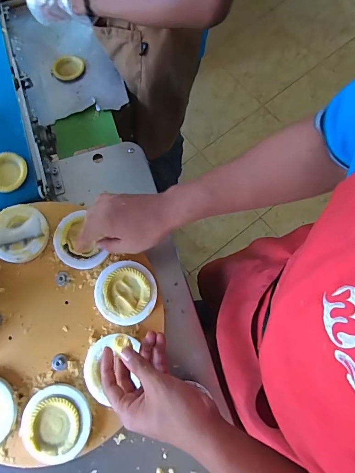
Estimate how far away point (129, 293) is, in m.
0.53
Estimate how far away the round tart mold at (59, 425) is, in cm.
49.0
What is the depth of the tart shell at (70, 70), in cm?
79.0
